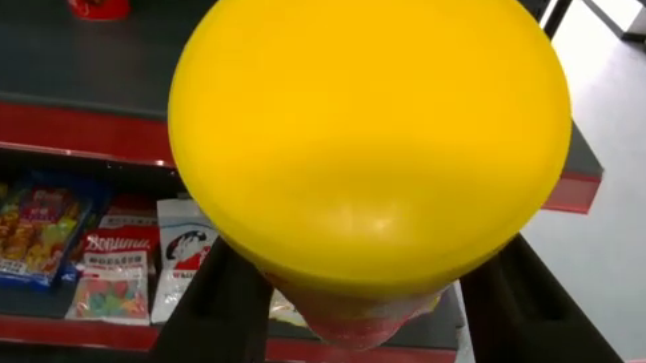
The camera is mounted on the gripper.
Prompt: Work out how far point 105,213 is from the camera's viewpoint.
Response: 834mm, roughly.

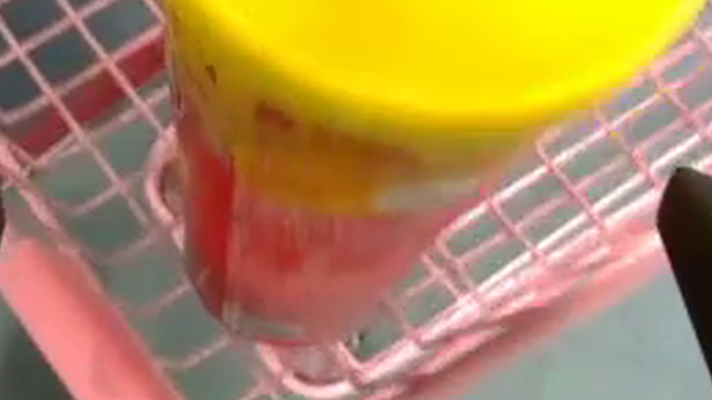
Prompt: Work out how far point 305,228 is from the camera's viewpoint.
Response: 162mm, roughly.

